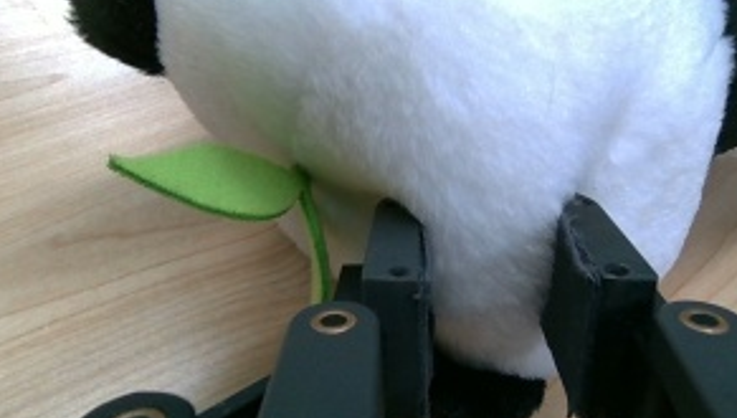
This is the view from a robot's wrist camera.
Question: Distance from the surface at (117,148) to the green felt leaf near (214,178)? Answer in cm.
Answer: 8.9 cm

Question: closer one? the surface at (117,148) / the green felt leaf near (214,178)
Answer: the green felt leaf near (214,178)

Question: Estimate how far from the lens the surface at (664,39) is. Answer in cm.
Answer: 10.0 cm

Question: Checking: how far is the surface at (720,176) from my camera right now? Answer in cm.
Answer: 22.4 cm

